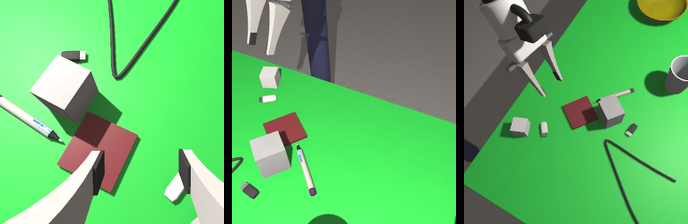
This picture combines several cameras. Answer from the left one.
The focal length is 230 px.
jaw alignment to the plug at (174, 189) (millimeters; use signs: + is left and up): [-40, -94]
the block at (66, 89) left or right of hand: left
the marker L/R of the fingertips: left
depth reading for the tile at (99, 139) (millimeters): 303
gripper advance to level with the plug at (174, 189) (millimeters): 142
